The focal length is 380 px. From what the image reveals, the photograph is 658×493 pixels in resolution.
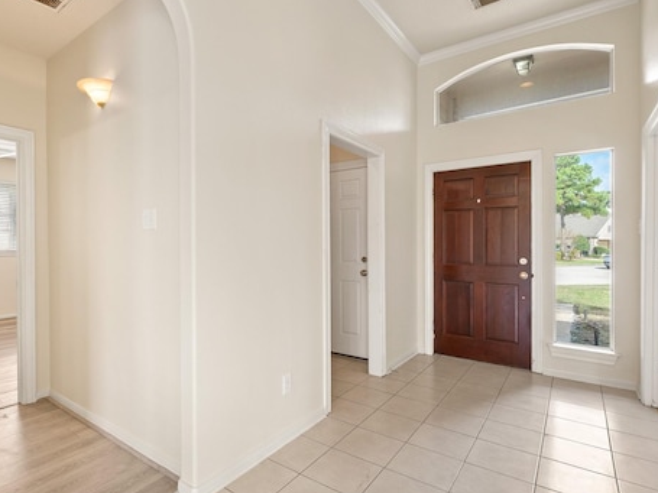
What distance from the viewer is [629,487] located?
221 centimetres

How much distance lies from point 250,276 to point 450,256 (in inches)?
115

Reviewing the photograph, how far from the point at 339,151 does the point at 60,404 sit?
366 cm

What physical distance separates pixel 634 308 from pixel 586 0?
2.75 meters

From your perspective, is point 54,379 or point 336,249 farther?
point 336,249

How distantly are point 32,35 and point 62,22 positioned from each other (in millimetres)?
365

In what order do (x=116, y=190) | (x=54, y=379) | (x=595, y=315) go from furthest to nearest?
(x=595, y=315), (x=54, y=379), (x=116, y=190)

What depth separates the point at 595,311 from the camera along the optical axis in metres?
3.91

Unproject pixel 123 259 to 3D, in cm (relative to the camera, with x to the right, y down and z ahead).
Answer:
(-135, 9, 235)

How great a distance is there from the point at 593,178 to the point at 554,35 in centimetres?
143

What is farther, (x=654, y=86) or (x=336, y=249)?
(x=336, y=249)

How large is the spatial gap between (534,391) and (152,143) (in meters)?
3.64

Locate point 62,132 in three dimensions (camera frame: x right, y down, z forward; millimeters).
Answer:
(-2145, -919, 2824)

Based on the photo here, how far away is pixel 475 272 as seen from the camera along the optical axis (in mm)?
4356

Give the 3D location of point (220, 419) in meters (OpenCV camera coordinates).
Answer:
(-0.59, 0.93, 1.99)

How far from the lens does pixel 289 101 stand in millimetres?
2508

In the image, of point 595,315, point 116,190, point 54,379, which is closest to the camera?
point 116,190

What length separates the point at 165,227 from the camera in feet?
6.90

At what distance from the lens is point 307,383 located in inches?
106

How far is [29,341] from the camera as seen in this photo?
9.44 feet

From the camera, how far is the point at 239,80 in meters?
2.10

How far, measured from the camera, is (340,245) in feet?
14.4
